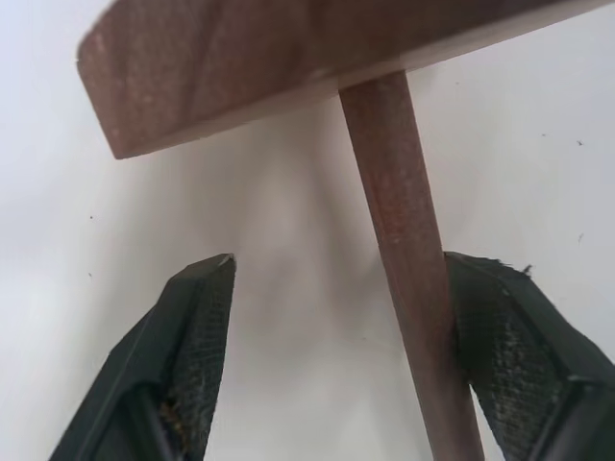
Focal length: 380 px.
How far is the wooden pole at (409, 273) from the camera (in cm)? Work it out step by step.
Real span: about 1.3 cm
Endpoints: (387, 278), (445, 265)
Apparent span = sqrt((445 - 387)^2 + (278 - 265)^2) = 59 px
Distance = focal length * real span / apparent span = 380 * 1.3 / 59 = 8.4 cm
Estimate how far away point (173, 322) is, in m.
0.067
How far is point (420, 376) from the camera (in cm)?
8.8
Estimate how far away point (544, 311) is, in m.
0.066
